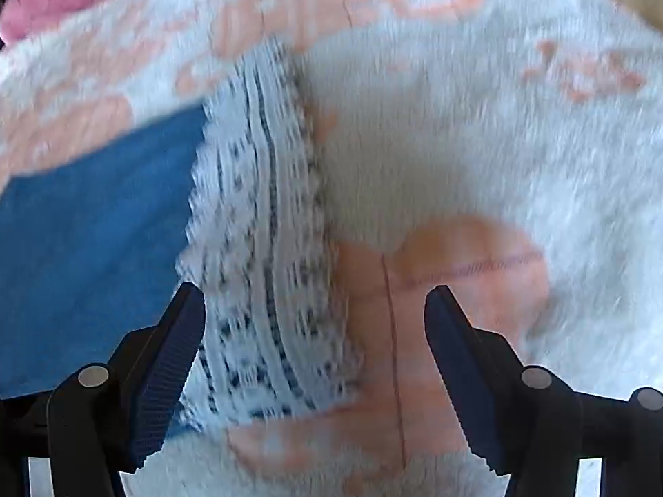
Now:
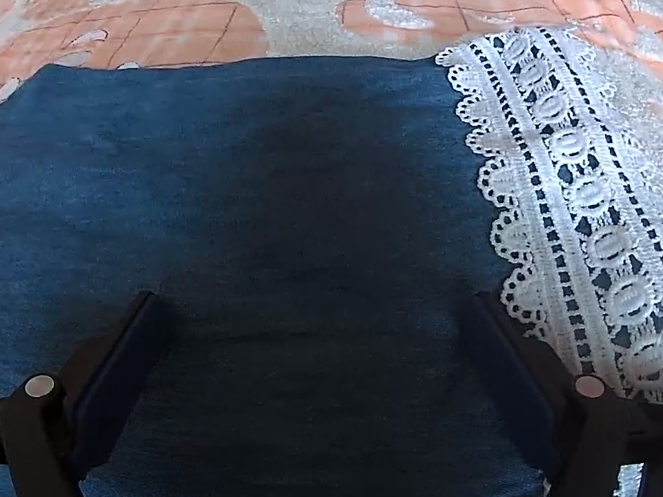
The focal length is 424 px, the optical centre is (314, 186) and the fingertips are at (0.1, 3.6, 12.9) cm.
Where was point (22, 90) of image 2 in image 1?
[1, 206]
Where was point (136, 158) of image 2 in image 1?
[58, 230]
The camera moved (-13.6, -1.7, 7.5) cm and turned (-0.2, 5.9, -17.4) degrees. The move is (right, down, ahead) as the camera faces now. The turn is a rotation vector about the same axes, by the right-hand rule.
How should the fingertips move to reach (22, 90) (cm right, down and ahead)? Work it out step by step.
Match in image 1: (1, 206)
Lens distortion: too large to triangulate
Depth by eye ≈ 20.3 cm
Right of the camera ≈ -17.3 cm
Down from the camera ≈ -5.7 cm
Offset = (right, down, depth) - fingertips = (-17.3, -5.7, 20.3) - (0.1, 3.6, 12.9) = (-17.4, -9.3, 7.4) cm
Between the fingers? no
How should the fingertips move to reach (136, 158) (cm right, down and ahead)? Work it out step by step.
Match in image 1: (58, 230)
Lens distortion: too large to triangulate
Depth by eye ≈ 16.0 cm
Right of the camera ≈ -7.2 cm
Down from the camera ≈ -1.1 cm
Offset = (right, down, depth) - fingertips = (-7.2, -1.1, 16.0) - (0.1, 3.6, 12.9) = (-7.3, -4.7, 3.1) cm
Between the fingers? no
